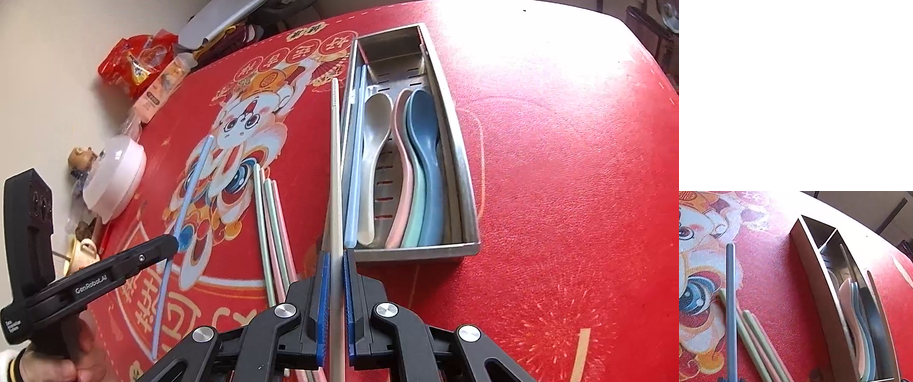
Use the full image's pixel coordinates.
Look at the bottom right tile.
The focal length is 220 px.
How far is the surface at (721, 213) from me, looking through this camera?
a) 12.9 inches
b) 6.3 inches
a
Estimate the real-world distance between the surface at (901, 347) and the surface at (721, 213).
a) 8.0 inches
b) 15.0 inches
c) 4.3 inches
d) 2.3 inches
b
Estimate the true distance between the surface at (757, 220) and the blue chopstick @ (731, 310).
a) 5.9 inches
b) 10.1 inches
b
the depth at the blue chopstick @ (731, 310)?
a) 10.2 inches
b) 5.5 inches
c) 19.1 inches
b
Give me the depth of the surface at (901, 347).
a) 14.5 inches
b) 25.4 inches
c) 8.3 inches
a
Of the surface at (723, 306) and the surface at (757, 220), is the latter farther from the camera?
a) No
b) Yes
b
